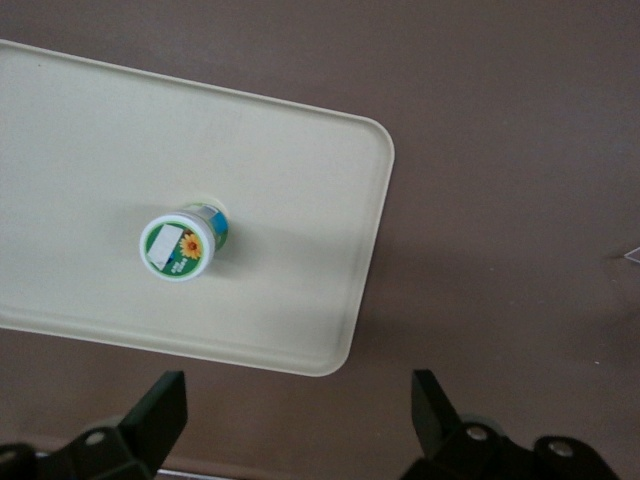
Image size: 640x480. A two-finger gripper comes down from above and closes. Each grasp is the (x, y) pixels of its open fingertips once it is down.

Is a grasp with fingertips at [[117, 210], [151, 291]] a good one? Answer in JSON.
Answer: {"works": false, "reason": "misses"}

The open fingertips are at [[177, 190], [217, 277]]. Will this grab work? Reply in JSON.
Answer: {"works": true}

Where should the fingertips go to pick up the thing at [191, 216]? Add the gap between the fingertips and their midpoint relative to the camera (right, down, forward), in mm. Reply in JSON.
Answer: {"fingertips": [[157, 203], [215, 274]], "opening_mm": 76, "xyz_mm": [-116, 0, 324]}

